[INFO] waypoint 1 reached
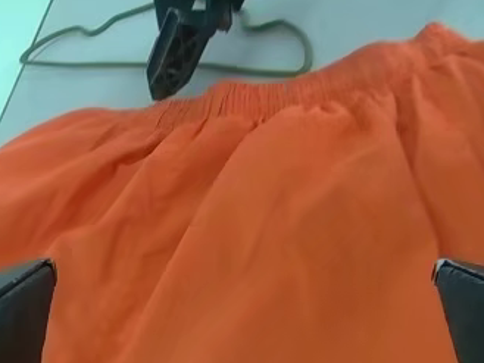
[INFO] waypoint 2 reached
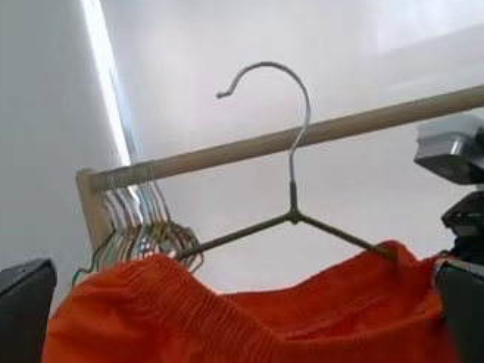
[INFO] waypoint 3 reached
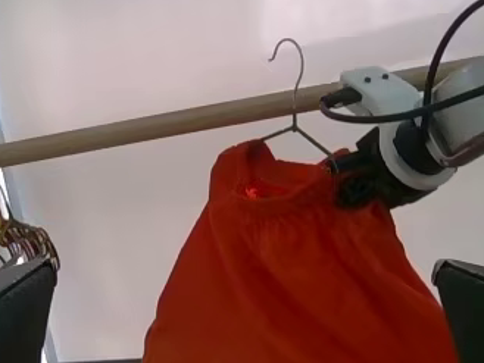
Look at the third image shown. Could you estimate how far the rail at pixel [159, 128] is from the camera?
around 65.9 cm
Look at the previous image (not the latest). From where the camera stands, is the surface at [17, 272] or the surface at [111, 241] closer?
the surface at [17, 272]
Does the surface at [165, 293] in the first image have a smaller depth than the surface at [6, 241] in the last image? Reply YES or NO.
YES
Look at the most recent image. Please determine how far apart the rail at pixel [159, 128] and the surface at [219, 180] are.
around 8.9 cm
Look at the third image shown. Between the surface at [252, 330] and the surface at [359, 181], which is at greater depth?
the surface at [252, 330]
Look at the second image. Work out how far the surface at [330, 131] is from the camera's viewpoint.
around 77.7 cm
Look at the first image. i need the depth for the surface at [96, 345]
around 25.7 cm
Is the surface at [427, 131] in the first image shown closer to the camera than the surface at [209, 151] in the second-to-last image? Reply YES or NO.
YES
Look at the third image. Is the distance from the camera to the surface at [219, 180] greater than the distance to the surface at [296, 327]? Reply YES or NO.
YES
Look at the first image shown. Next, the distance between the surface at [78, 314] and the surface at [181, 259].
around 5.6 cm
